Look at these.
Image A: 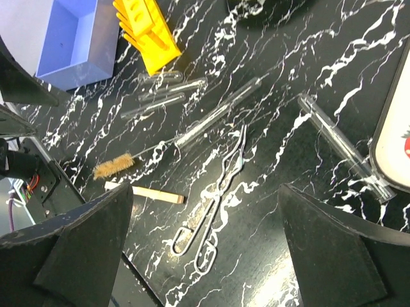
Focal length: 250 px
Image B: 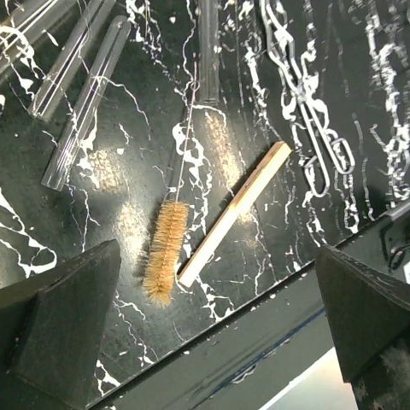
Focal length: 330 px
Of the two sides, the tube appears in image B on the left.
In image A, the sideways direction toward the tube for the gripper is right.
